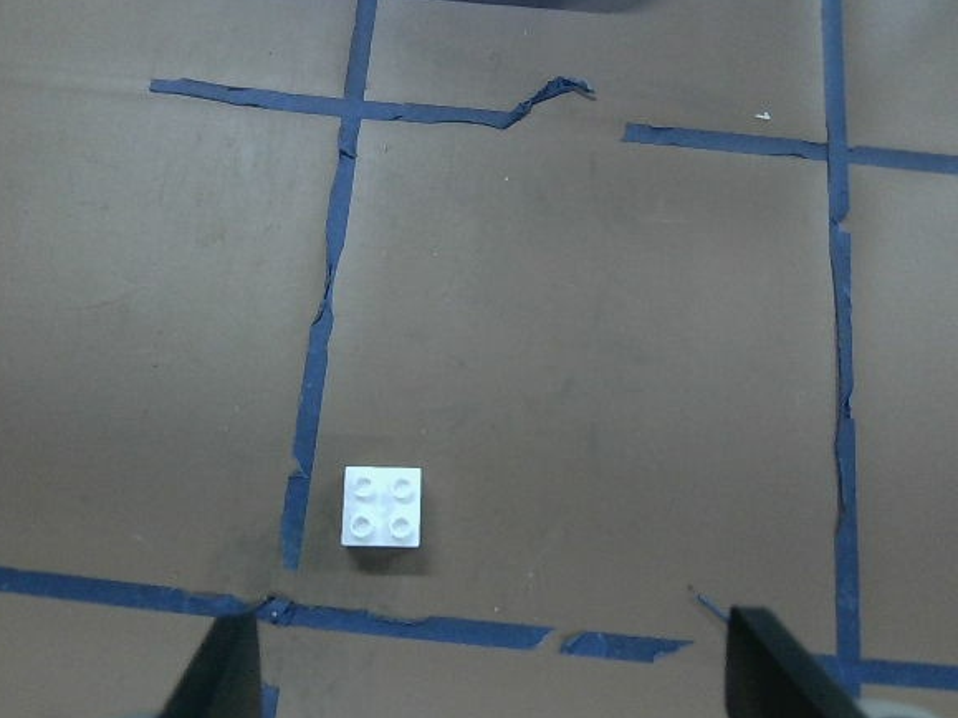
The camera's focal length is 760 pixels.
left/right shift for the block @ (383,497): left 3.3 centimetres
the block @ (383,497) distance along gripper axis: 15.4 centimetres
